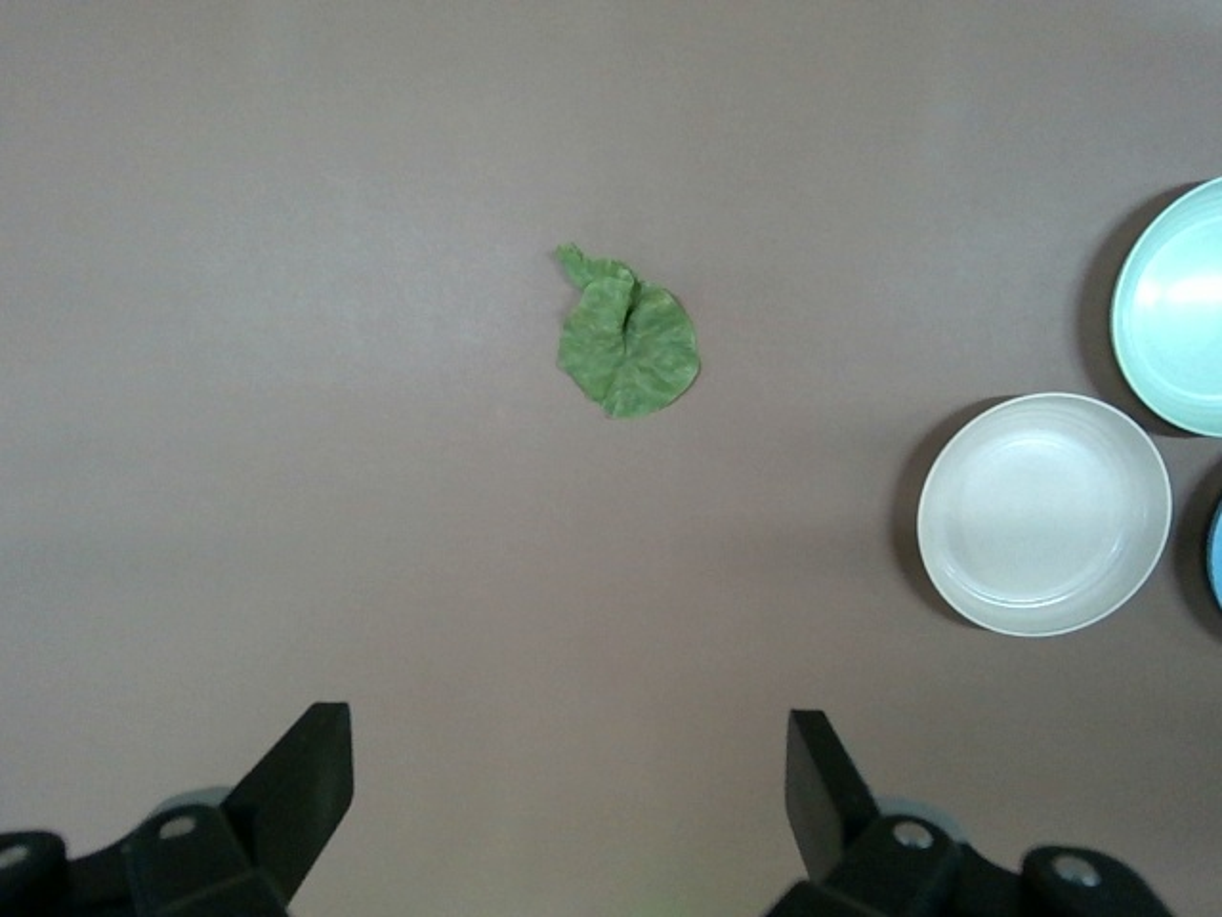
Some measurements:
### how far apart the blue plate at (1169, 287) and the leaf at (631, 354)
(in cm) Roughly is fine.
42

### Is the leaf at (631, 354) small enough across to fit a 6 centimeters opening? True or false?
False.

